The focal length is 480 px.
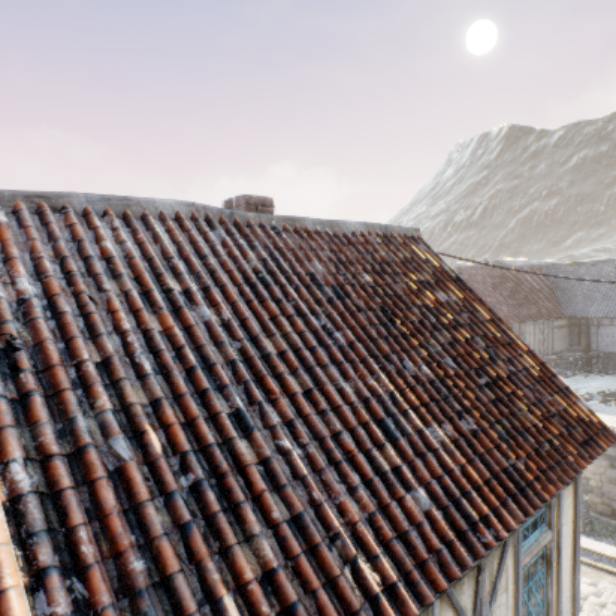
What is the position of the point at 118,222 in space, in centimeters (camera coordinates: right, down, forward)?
(-181, -80, 462)

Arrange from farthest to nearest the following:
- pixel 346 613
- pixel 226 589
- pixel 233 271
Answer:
pixel 233 271
pixel 346 613
pixel 226 589

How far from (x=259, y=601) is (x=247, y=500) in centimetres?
64

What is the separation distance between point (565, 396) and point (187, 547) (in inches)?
221

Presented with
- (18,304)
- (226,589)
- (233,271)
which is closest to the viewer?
(226,589)

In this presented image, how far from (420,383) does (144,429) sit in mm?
2971

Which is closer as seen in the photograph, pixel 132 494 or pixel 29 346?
pixel 132 494

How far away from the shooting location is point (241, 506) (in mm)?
2947

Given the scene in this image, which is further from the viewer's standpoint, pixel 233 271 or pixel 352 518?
pixel 233 271

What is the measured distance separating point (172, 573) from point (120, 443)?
2.76ft

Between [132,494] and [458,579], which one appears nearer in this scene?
[132,494]

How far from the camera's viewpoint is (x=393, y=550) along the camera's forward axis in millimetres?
3245

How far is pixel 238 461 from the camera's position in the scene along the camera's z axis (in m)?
3.22

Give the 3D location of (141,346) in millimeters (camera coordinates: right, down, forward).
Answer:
(-1269, 301, 3603)

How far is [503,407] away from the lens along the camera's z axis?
5.37 metres

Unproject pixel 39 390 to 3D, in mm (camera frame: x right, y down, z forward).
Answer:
(-1676, 526, 2935)

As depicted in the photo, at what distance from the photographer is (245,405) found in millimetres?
3656

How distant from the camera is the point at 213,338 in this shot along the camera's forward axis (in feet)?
13.2

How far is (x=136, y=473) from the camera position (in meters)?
2.79

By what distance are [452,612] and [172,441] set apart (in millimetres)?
2517

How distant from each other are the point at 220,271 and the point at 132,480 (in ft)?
8.07

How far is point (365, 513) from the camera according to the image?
11.1 feet

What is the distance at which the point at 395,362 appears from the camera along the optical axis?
16.4 feet
